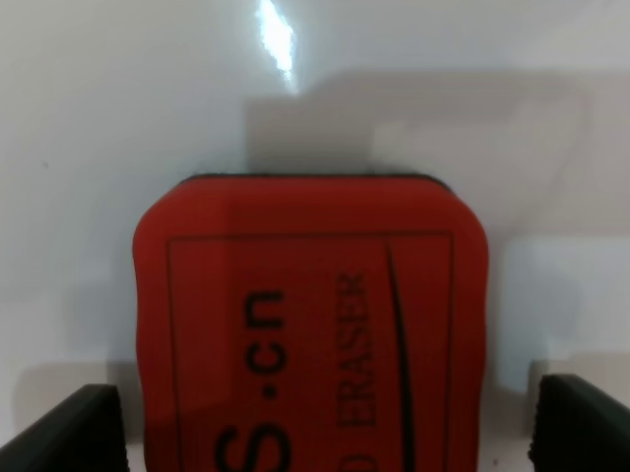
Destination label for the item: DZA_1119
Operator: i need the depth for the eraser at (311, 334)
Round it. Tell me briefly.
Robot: Depth: 9 cm.
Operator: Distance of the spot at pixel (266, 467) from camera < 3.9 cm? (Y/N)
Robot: N.
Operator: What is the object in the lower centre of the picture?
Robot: A red eraser
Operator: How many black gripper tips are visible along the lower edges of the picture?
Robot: Two
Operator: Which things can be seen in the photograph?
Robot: A red eraser, two black gripper tips and a glossy pale surface
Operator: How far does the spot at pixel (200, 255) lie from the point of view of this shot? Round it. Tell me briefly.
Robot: 9 cm or so.
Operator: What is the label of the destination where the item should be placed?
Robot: The item should be placed at the destination labelled DZA_1119.
